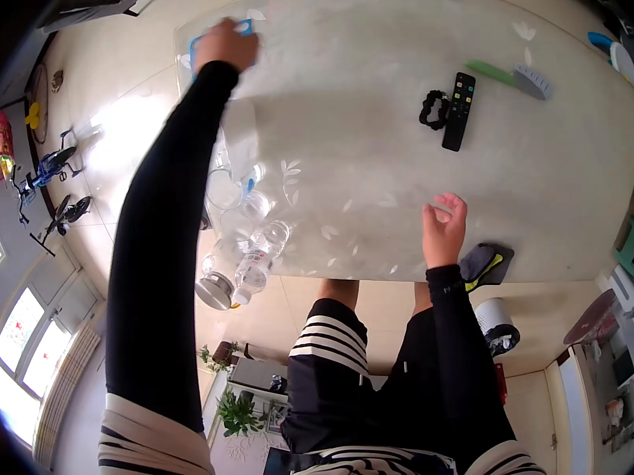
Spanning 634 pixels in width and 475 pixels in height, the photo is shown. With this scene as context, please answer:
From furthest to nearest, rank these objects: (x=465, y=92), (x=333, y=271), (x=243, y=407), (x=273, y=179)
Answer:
(x=243, y=407) > (x=333, y=271) > (x=273, y=179) > (x=465, y=92)

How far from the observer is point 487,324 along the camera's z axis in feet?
3.059

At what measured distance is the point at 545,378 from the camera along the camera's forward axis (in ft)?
4.017

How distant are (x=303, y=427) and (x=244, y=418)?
1.340m

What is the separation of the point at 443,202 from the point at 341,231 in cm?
23.6

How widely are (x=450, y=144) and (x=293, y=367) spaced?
58.4cm

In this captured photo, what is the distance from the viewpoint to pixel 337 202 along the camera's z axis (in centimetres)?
51.5

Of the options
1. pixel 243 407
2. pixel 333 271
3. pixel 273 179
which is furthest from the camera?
pixel 243 407

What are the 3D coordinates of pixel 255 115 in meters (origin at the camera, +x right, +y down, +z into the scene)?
(-0.125, -0.244, 0.433)

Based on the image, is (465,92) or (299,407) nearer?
(465,92)

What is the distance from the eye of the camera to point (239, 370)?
5.277ft

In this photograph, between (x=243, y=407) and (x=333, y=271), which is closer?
(x=333, y=271)

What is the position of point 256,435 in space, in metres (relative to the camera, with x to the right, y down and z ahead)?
(-0.499, 1.499, 1.359)

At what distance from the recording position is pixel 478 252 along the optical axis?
0.466 m

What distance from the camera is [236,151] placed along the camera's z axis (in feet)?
1.240

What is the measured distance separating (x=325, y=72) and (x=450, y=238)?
360mm

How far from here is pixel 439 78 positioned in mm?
320

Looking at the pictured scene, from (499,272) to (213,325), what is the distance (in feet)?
6.935

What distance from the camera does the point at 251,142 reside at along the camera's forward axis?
438 mm

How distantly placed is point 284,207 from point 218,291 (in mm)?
234

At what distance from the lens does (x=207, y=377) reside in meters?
1.706

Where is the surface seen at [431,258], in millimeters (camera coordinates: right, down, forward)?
(182, 33, 357)

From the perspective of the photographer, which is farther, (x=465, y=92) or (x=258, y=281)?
(x=258, y=281)
